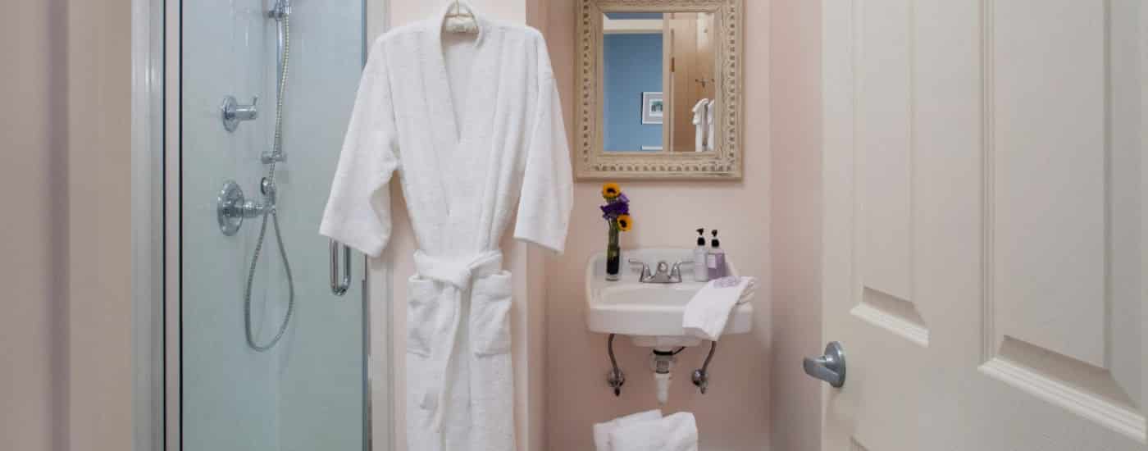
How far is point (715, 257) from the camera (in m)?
1.91
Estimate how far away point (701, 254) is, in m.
1.92
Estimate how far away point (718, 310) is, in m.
1.62
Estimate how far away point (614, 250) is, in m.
1.94
